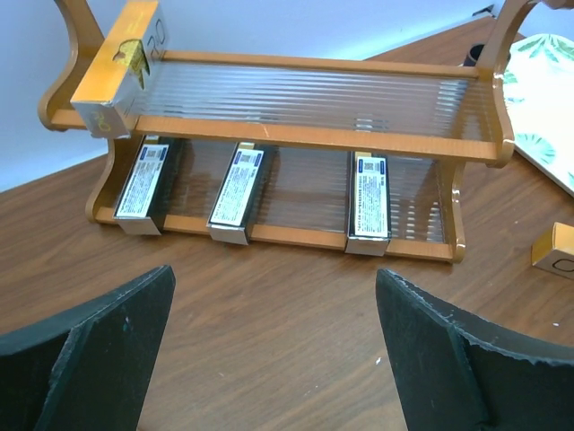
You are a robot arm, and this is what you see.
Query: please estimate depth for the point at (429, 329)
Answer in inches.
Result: It's roughly 3.6 in from the lens.
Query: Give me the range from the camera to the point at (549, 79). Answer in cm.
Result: 63.0 cm, roughly.
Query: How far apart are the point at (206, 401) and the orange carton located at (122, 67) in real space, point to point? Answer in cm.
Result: ~35.5 cm
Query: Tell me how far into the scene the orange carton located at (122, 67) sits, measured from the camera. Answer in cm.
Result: Maybe 34.8 cm.
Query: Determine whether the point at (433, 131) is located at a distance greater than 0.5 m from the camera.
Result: no
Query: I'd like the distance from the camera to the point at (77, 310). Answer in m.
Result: It's roughly 0.096 m from the lens.
